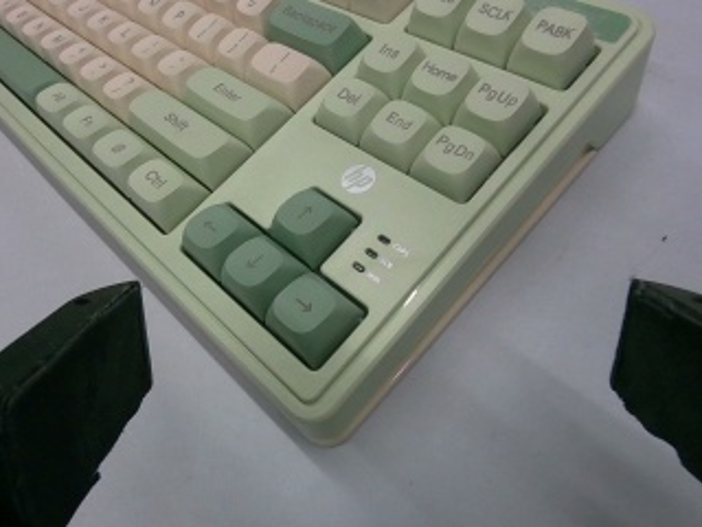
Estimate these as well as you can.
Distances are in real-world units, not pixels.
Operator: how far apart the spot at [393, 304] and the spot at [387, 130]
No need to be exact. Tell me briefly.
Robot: The distance is about 5 cm.
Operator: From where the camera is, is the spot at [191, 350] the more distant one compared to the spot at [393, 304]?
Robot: Yes
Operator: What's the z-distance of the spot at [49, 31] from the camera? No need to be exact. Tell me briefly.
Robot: The depth is 20 cm.
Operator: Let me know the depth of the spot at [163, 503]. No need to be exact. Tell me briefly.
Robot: I'd say 12 cm.
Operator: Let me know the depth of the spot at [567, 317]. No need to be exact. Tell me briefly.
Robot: The camera is 13 cm from the spot at [567, 317].
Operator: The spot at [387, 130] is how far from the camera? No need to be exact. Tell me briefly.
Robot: Roughly 13 cm from the viewpoint.
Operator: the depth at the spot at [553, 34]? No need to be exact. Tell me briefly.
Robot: Maybe 13 cm.
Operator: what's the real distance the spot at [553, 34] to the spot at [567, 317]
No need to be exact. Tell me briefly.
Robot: Just about 8 cm.
